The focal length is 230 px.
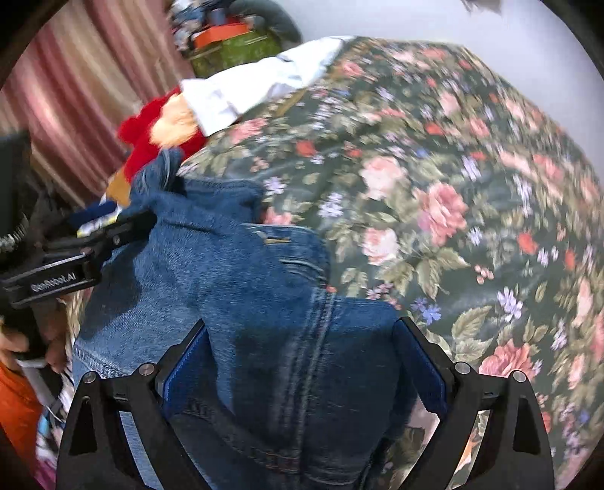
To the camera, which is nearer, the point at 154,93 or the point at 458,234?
the point at 458,234

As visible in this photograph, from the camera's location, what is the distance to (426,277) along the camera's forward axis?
173 mm

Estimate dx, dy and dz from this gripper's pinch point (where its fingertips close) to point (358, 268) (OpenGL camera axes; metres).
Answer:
(0.047, 0.024, -0.076)

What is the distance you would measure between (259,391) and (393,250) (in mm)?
159

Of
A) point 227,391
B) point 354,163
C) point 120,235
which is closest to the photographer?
point 227,391

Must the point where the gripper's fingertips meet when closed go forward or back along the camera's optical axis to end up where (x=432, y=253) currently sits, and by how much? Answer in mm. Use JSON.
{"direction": "forward", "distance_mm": 50}

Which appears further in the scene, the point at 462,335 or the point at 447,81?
the point at 447,81

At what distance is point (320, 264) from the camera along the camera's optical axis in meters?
0.184

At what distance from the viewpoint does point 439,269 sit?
170mm

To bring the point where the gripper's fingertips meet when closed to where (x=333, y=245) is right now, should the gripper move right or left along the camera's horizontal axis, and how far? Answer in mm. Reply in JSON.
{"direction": "right", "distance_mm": 26}

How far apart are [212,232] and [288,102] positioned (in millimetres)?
300

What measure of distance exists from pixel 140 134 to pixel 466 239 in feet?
1.835

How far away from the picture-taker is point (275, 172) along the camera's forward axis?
0.252 metres

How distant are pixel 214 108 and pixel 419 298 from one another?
0.442 meters

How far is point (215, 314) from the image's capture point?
0.328ft

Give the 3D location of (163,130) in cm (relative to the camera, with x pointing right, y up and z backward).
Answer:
(-26.6, 23.4, -33.3)

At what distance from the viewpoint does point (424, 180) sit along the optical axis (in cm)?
19.2

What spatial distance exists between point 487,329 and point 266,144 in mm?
292

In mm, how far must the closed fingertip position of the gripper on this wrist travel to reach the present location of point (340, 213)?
124

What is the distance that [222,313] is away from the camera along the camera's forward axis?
10.1cm

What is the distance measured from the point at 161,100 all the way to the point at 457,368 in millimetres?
621

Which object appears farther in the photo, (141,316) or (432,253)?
(432,253)

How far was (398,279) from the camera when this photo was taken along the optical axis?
7.30 inches

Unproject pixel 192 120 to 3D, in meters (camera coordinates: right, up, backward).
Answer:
(-0.208, 0.248, -0.342)

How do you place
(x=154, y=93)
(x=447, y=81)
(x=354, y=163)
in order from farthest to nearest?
(x=154, y=93)
(x=447, y=81)
(x=354, y=163)

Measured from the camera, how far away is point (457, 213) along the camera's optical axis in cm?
17.5

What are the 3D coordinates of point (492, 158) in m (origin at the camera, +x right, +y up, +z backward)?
(0.207, 0.106, -0.178)
